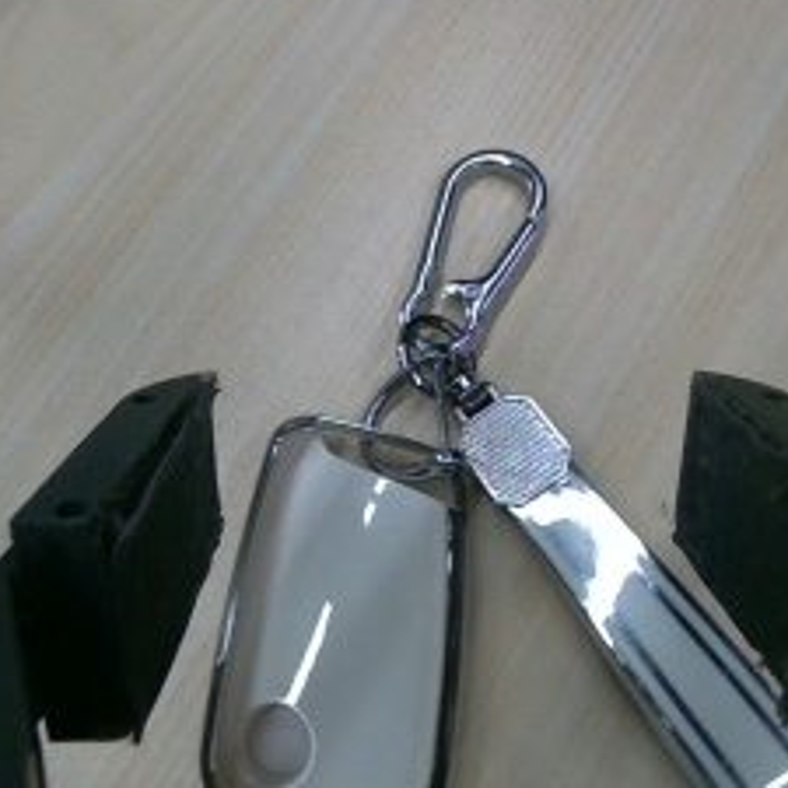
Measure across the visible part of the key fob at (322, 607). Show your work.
Actual size: about 4.0 cm
Edge pixels: (227, 597), (457, 622)
Size in the image = sqrt((457 - 227)^2 + (622 - 597)^2) = 231 px
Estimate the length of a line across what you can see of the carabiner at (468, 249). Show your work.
Actual size: about 1.9 cm
Edge pixels: (429, 236), (518, 266)
Size in the image = sqrt((518 - 429)^2 + (266 - 236)^2) = 94 px
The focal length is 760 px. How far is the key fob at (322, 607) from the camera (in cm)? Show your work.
Depth = focal length * actual size / size in the image = 760 * 4.0 / 231 = 13.2 cm
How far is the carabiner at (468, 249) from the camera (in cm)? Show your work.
Depth = focal length * actual size / size in the image = 760 * 1.9 / 94 = 15.4 cm
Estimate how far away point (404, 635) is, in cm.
12.8
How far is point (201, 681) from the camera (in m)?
0.14
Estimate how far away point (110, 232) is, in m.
0.16
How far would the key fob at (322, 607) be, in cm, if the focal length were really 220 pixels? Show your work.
Depth = focal length * actual size / size in the image = 220 * 4.0 / 231 = 3.8 cm
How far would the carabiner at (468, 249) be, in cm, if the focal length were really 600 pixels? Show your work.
Depth = focal length * actual size / size in the image = 600 * 1.9 / 94 = 12.1 cm
